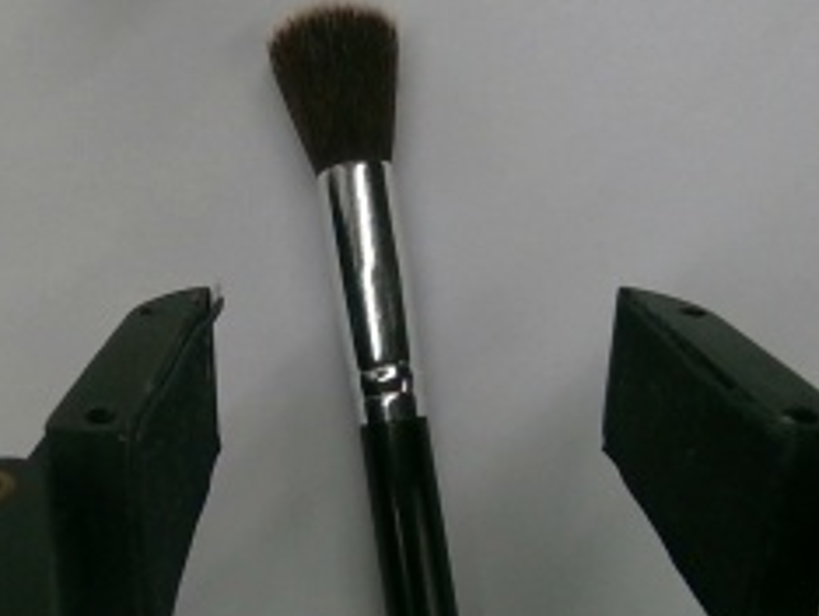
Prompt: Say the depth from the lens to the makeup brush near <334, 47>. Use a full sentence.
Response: The makeup brush near <334, 47> is at a depth of 134 millimetres.

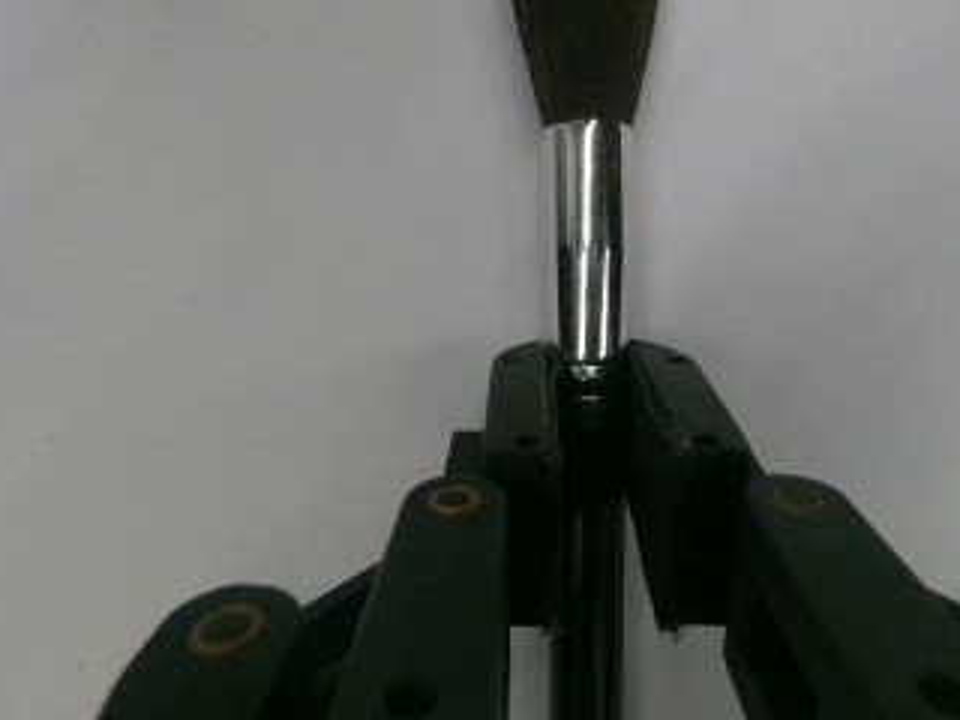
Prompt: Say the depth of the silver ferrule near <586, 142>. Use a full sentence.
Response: The silver ferrule near <586, 142> is at a depth of 86 millimetres.

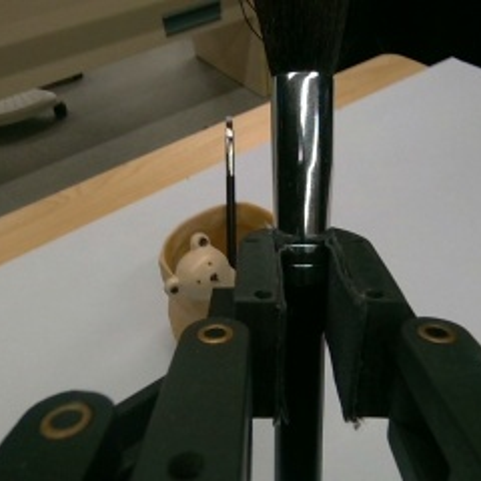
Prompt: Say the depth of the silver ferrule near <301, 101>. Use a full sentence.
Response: The silver ferrule near <301, 101> is at a depth of 83 millimetres.

